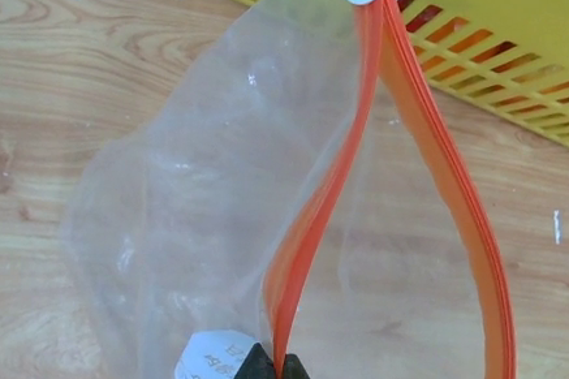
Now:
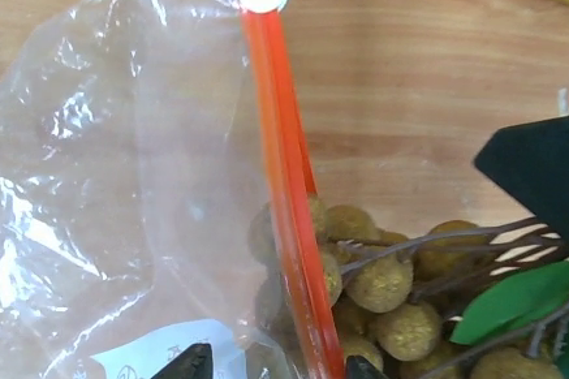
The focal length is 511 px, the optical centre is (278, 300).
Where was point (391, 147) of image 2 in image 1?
[410, 246]
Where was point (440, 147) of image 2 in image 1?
[452, 249]
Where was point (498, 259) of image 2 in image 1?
moved
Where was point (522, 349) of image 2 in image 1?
moved
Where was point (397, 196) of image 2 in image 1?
[414, 287]
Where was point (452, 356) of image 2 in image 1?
moved
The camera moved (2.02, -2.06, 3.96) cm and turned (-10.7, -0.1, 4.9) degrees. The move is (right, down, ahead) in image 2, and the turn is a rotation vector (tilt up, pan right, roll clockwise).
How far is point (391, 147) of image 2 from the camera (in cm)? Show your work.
In image 1: (410, 246)
Lens distortion: small
Corrected for the turn = (410, 246) rotated by (10.7, 0.1, -4.9) degrees = (407, 135)
Shift in x = 407 − 391 = 16 px
Pixels from centre = 407 − 278 = 129 px
Depth = (focal length × move right − pixels from centre × move ahead) ÷ shift = (511 × 2.02 − 129 × 3.96) ÷ 16 = (1032.22 − 510.84) ÷ 16 = 521.38 ÷ 16 = 32.6 cm
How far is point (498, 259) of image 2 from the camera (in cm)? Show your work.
In image 1: it moved, so can't triangulate
Estimated depth ≈ 15.9 cm
